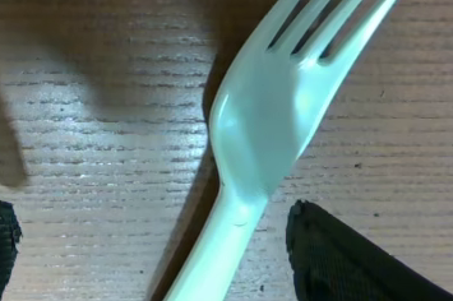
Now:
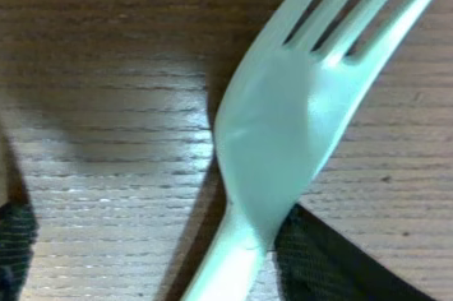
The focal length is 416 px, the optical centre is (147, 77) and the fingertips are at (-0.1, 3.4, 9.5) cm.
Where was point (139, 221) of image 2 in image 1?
[142, 204]
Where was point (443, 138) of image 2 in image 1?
[406, 129]
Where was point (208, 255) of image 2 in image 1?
[202, 235]
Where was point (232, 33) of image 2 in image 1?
[224, 40]
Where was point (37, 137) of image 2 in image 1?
[53, 128]
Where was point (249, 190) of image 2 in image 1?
[240, 176]
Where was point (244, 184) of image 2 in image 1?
[235, 170]
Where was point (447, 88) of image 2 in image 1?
[407, 86]
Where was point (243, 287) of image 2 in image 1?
[232, 264]
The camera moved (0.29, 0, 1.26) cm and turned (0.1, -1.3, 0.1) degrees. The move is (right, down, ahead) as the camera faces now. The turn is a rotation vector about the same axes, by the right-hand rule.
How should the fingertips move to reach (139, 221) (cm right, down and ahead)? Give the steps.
In image 1: (142, 204)
Lens distortion: small
Corrected for the turn = (142, 204) rotated by (-0.1, 1.3, -0.1) degrees = (152, 205)
Parallax in y = 205 - 221 = -16 px
Pixels from centre = 205 - 77 = 128 px
Depth = (focal length · move down - pixels from centre · move ahead) / parallax = (416 · 0 - 128 · 1.26) / (-16) = (0 - 161.28) / (-16) = -161.28 / (-16) = 10.1 cm
Right of the camera = (x - centre x) · depth / focal length = (139 - 147) · 10.1 / 416 = -0.2 cm
Down from the camera = (y - centre y) · depth / focal length = (221 - 77) · 10.1 / 416 = 3.5 cm
Offset = (right, down, depth) - fingertips = (-0.2, 3.5, 10.1) - (-0.1, 3.4, 9.5) = (-0.1, 0.1, 0.6) cm
Between the fingers? yes
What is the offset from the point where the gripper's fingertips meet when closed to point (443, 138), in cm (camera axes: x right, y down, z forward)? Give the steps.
In image 1: (406, 129)
Lens distortion: small
Corrected for the turn = (406, 129) rotated by (-0.1, 1.3, -0.1) degrees = (419, 130)
Parallax in x = 419 - 443 = -24 px
Pixels from centre = 419 - 147 = 272 px
Depth = (focal length · move right - pixels from centre · move ahead) / parallax = (416 · 0.29 - 272 · 1.26) / (-24) = (120.64 - 342.72) / (-24) = -222.08 / (-24) = 9.3 cm
Right of the camera = (x - centre x) · depth / focal length = (443 - 147) · 9.3 / 416 = 6.6 cm
Down from the camera = (y - centre y) · depth / focal length = (138 - 77) · 9.3 / 416 = 1.4 cm
Offset = (right, down, depth) - fingertips = (6.6, 1.4, 9.3) - (-0.1, 3.4, 9.5) = (6.7, -2.0, -0.2) cm
Between the fingers? no
